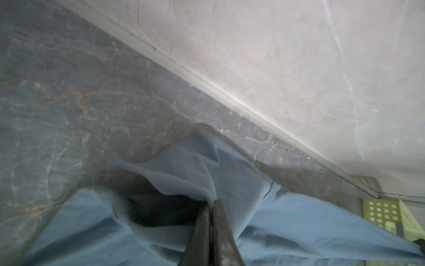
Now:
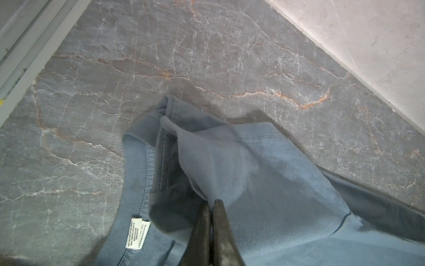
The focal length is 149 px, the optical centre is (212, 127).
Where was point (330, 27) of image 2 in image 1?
[250, 98]
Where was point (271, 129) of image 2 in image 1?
hidden
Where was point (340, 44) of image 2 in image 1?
[261, 110]
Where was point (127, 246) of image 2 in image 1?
out of view
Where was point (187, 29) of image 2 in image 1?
[73, 133]
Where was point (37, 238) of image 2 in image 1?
out of view
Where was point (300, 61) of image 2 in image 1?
[225, 136]
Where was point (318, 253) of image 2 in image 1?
out of view
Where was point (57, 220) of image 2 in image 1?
out of view
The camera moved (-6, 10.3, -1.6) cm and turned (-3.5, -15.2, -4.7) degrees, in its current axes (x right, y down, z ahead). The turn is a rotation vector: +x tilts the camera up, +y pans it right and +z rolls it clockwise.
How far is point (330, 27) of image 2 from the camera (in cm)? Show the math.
Match in image 1: (250, 98)
Lens distortion: small, but non-square pixels can throw off triangulation
Estimated depth ≈ 25.2 cm
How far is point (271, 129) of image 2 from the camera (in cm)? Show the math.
Match in image 1: hidden, so can't triangulate
Estimated depth ≈ 19.3 cm
